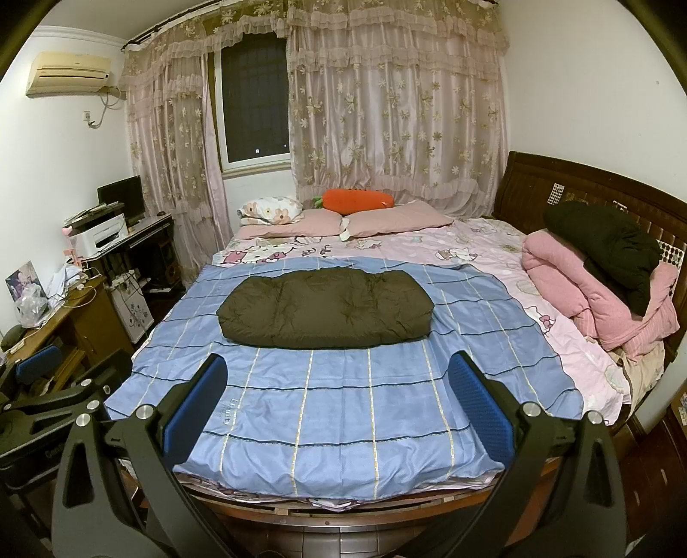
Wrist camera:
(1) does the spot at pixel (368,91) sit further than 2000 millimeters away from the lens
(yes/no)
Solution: no
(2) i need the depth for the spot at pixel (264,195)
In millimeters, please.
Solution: 1847 millimeters
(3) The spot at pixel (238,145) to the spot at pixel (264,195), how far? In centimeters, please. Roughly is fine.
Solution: 47 centimeters
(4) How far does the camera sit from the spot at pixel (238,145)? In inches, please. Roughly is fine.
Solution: 68 inches
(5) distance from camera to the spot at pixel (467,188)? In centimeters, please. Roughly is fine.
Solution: 177 centimeters
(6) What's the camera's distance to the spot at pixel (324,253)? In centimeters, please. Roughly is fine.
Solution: 133 centimeters
